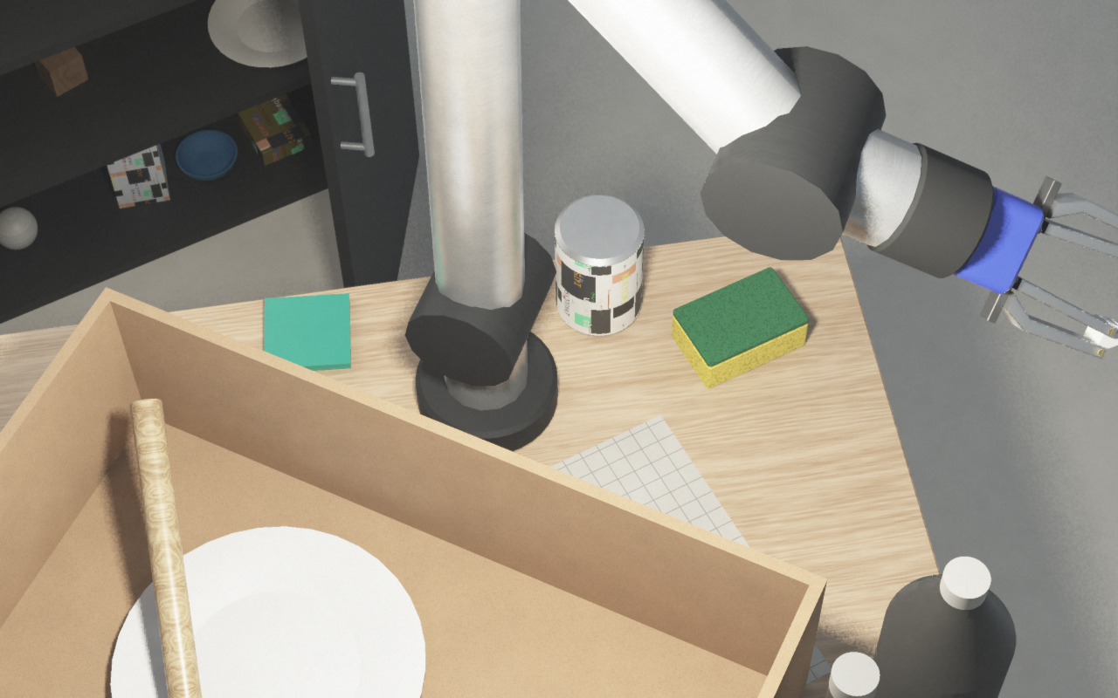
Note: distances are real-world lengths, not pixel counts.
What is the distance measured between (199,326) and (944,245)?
60.7cm

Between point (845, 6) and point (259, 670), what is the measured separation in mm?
1750

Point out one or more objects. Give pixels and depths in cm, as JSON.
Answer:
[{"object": "tile", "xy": [309, 331], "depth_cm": 184.0}, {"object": "sponge", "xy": [739, 327], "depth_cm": 180.0}]

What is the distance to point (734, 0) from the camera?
122.75 inches

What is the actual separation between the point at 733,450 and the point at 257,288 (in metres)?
1.203

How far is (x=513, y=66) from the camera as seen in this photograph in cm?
143.5

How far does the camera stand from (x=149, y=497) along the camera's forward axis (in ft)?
5.392

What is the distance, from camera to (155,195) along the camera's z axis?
2.889 metres

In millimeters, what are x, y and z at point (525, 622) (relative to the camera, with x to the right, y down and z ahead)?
(-26, 215, 1689)

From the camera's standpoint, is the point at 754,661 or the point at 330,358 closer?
the point at 754,661

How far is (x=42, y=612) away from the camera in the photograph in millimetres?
1698

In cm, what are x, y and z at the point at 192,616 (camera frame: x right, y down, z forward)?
(-28.8, 21.0, 168.6)

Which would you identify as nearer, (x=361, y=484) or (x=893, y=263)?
(x=361, y=484)

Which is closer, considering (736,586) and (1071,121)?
(736,586)

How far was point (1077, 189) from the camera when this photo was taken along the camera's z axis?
114.89 inches

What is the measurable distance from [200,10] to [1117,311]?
4.133 ft

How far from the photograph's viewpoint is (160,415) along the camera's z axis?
166.6 centimetres

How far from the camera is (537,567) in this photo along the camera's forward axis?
5.552ft
